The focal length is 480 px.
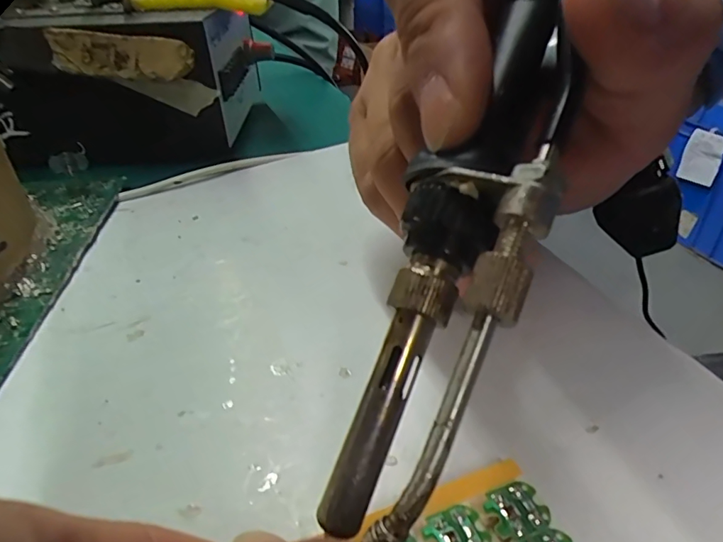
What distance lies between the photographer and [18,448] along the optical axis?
0.116 m

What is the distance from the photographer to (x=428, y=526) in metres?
0.095

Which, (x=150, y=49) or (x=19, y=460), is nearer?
(x=19, y=460)

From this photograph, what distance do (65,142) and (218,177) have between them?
78mm

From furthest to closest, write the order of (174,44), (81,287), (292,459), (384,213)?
1. (174,44)
2. (81,287)
3. (384,213)
4. (292,459)

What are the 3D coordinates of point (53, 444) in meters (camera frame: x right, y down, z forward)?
(-0.075, 0.042, 0.118)

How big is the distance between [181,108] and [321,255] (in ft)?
0.375

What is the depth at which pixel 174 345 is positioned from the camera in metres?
0.144

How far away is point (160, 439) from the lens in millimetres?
117

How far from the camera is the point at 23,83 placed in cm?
21.6

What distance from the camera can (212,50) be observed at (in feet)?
0.749

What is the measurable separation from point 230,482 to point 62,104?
7.90 inches

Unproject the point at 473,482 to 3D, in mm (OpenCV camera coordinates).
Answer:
(24, 45, 102)

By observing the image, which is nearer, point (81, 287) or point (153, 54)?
point (81, 287)

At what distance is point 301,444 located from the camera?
11.5 cm

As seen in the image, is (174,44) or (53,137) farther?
(53,137)

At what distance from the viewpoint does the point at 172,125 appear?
239 millimetres

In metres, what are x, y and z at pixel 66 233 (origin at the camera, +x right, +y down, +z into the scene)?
(-0.116, -0.015, 0.189)

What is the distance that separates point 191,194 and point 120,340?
0.308ft

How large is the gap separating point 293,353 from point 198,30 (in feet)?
0.527

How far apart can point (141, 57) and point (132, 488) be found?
183mm

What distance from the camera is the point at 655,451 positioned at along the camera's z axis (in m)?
0.110

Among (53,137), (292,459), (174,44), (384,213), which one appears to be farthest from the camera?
(53,137)
